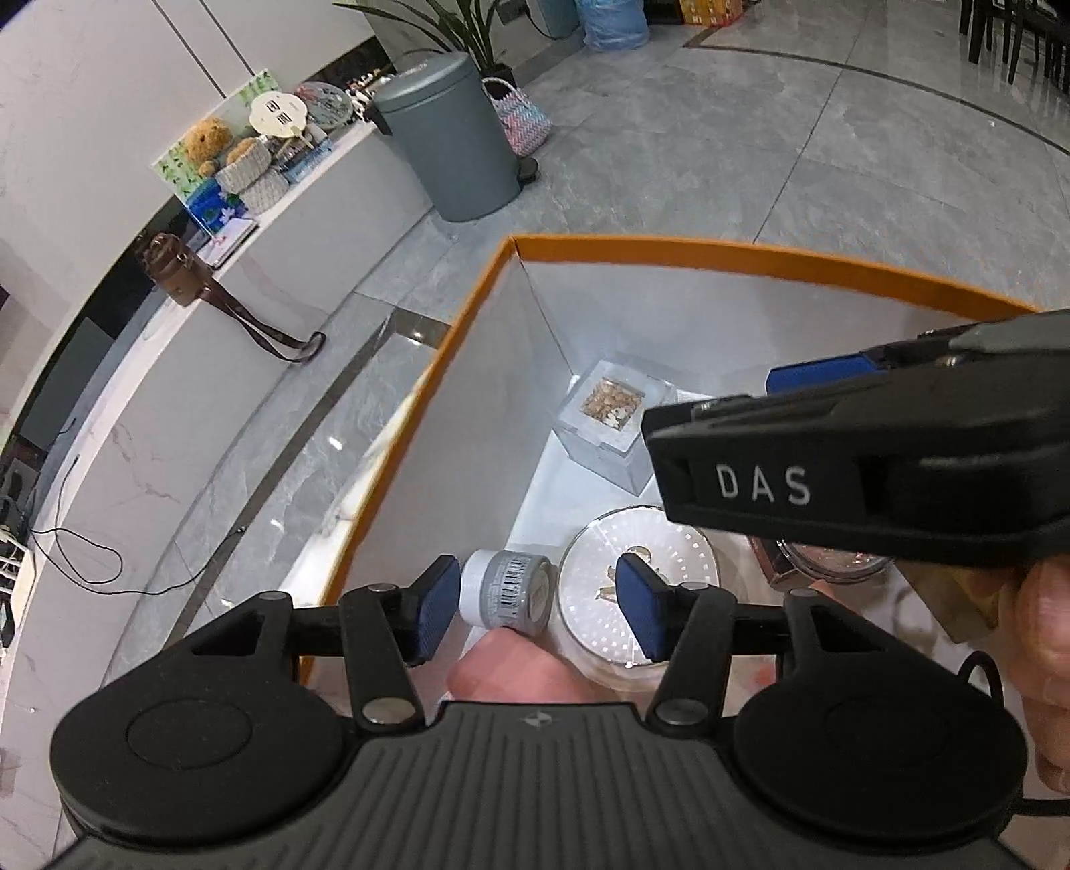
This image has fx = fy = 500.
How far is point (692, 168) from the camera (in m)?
0.995
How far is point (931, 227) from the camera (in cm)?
71.6
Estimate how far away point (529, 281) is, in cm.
23.0
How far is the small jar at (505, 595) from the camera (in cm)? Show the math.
Physical size ~ 3.4 cm
Edge pixels: (501, 627), (513, 551)
Size in the image = sqrt((513 - 501)**2 + (627 - 551)**2) = 77 px
Distance from the camera = focal length * physical size / size in the image = 500 * 3.4 / 77 = 22.1 cm
